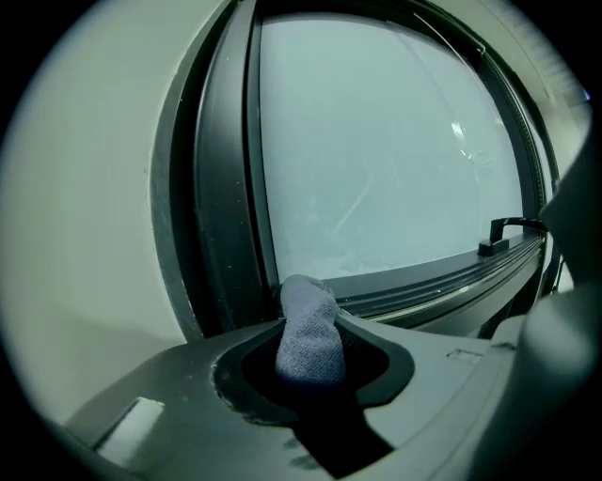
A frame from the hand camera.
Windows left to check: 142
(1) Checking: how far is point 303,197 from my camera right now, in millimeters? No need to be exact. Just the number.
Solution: 173
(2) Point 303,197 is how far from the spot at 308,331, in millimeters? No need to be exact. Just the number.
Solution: 145
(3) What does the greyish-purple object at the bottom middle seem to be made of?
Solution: It seems to be made of woven fabric.
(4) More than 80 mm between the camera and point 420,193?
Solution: yes
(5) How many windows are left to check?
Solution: There are 142 windows left to check.
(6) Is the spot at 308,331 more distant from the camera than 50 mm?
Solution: yes
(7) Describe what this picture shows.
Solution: A wide-angle view shows a dark-framed window in a pale wall, with a fabric-covered object poking up from a dark opening in a grey surface in front of it.
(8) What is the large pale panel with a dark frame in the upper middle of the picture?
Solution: It looks like a window.
